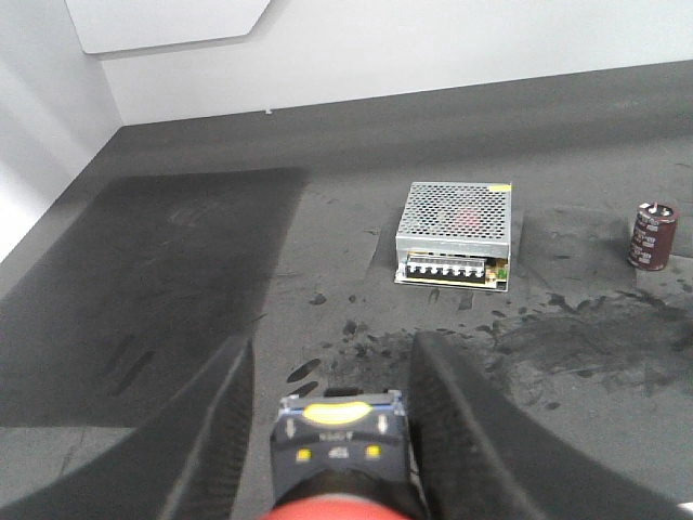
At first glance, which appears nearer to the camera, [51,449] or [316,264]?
[51,449]

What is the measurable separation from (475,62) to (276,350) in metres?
0.66

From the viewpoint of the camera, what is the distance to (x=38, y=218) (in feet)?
2.23

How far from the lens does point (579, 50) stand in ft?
2.90

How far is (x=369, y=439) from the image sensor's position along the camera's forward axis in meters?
0.08

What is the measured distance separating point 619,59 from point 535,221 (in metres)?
0.52

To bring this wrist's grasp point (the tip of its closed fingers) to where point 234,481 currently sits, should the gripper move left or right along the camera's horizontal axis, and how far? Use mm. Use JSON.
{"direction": "left", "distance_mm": 20}

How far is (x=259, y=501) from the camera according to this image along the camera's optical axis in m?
0.32

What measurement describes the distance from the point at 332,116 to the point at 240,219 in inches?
12.57

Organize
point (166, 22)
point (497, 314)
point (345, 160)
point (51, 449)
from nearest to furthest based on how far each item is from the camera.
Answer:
1. point (51, 449)
2. point (497, 314)
3. point (345, 160)
4. point (166, 22)

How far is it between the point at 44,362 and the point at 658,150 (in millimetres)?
689

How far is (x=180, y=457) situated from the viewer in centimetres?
7.2

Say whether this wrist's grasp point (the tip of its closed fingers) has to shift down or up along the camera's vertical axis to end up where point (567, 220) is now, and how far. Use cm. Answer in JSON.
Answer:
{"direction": "up", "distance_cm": 4.7}

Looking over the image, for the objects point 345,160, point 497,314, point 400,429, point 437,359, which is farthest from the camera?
point 345,160

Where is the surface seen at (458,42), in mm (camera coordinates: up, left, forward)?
(316, -203, 875)

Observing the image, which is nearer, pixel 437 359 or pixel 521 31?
pixel 437 359

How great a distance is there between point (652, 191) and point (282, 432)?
1.973 ft

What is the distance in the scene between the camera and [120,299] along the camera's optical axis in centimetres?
51.5

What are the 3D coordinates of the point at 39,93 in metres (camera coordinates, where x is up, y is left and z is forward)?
(0.189, 0.388, 0.713)

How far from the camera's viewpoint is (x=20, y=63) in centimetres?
67.9

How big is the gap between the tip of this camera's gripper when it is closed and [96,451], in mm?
322

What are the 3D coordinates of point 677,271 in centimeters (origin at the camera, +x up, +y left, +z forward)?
(-2.9, -29.1, 45.8)

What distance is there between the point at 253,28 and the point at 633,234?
0.64 m

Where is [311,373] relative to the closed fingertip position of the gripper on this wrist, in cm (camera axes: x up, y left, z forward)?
(-7.3, 1.7, 28.4)

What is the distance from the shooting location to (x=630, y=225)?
1.707ft

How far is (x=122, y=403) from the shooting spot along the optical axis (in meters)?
0.40

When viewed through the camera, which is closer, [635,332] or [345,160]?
[635,332]
